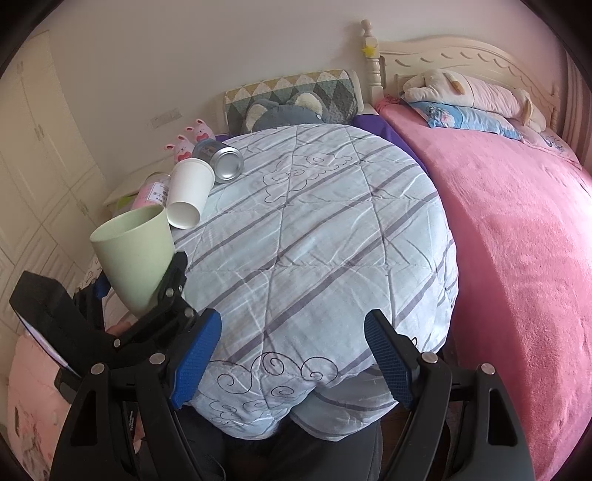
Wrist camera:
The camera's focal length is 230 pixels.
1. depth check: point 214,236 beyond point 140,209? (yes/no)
Yes.
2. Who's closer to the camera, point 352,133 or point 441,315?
Point 441,315.
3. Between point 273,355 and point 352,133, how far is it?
16.7 in.
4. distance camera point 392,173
11.6 in.
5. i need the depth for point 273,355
6.7 in.
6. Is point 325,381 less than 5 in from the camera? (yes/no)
No.
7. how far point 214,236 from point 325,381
8.3 in.
